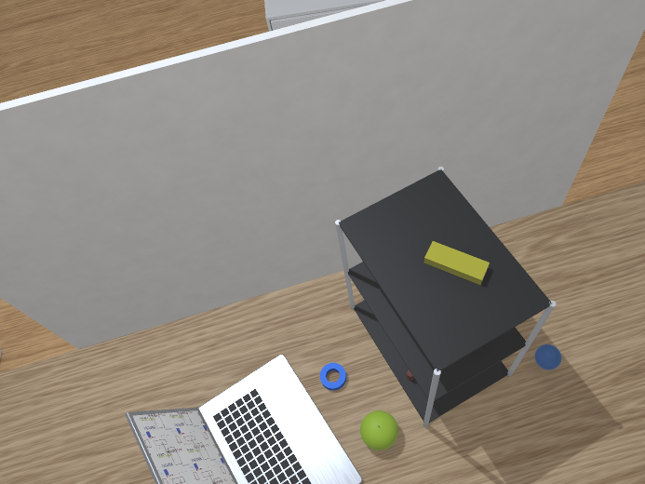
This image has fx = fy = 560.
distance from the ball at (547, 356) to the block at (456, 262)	0.4 meters.
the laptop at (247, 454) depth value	1.2 meters.
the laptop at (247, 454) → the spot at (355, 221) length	0.6 meters.
